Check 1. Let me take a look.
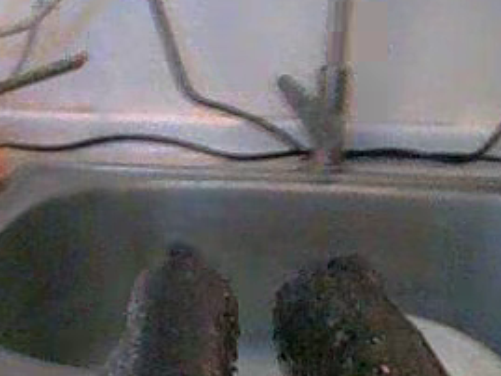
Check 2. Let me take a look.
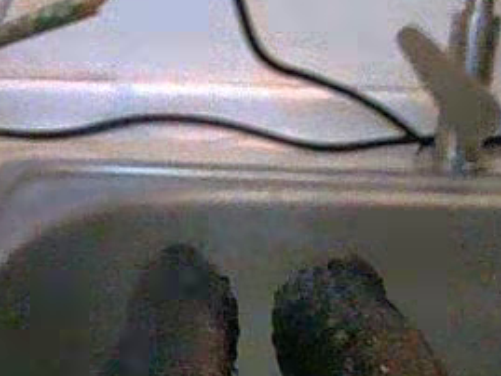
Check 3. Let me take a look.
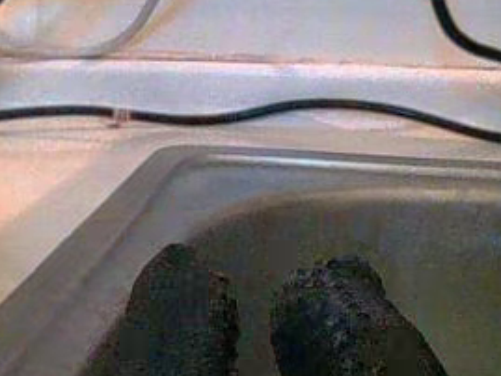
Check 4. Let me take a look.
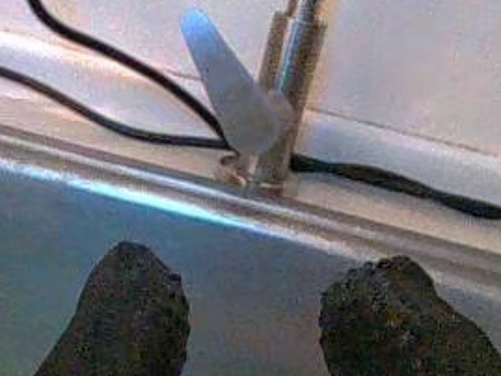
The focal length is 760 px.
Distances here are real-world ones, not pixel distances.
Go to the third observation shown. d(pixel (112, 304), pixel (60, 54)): 25.5 centimetres.
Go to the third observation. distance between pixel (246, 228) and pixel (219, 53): 15.5 centimetres.
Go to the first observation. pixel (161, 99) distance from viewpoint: 68.1 centimetres.
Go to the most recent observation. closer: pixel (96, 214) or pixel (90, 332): Pixel (90, 332).
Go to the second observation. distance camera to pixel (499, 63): 48.5 centimetres.
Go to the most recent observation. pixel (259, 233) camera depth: 35.0 centimetres.
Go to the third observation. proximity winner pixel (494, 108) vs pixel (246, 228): Pixel (246, 228).
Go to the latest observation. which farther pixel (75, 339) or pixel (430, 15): Pixel (430, 15).
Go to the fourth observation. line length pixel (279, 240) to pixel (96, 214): 8.8 centimetres.
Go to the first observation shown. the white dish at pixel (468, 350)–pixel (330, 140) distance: 19.5 centimetres.
